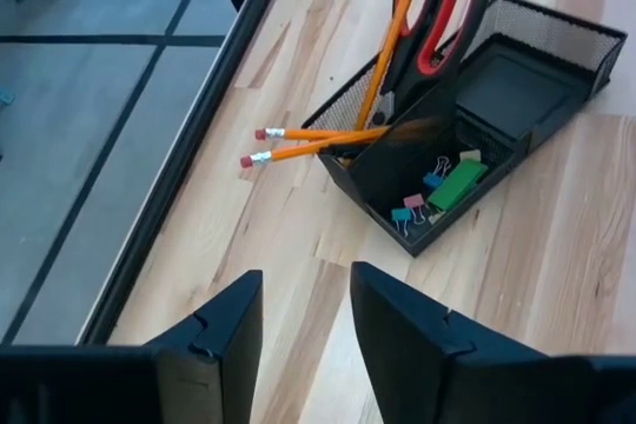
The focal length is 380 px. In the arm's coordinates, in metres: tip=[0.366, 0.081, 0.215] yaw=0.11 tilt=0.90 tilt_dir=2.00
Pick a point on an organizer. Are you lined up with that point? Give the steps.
Organizer: at (540, 59)
Going straight down, the gripper lands at: (396, 364)
Offset right in the picture ≈ 0.160 m
Offset up in the picture ≈ 0.239 m
Picture right, in the arm's axes = (cos(yaw), sin(yaw)) = (cos(0.11), sin(0.11)) = (0.994, 0.110)
Picture up, in the arm's axes = (-sin(yaw), cos(yaw)) = (-0.110, 0.994)
Move = offset right * picture right + offset up * picture up = 0.160 * (0.994, 0.110) + 0.239 * (-0.110, 0.994) = (0.133, 0.255) m
New position = tip + move = (0.366, 0.081) + (0.133, 0.255) = (0.499, 0.336) m
Length of the move = sqrt(0.133^2 + 0.255^2) = 0.288 m
Lined up (within 0.02 m)? 0.288 >= 0.02, so no
